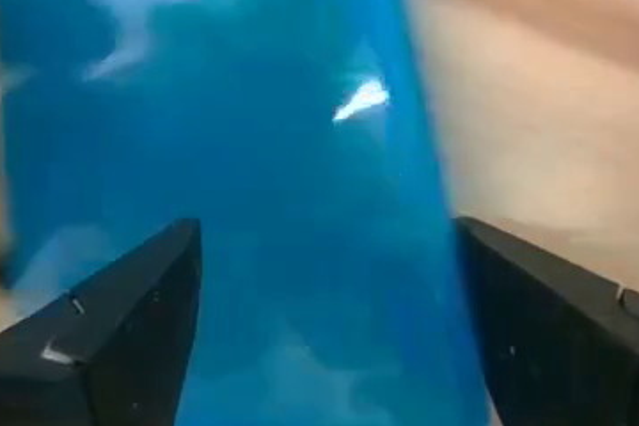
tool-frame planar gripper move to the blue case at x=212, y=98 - 0.028 metres to the left / 0.019 metres up.
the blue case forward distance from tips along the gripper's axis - 0.040 metres.
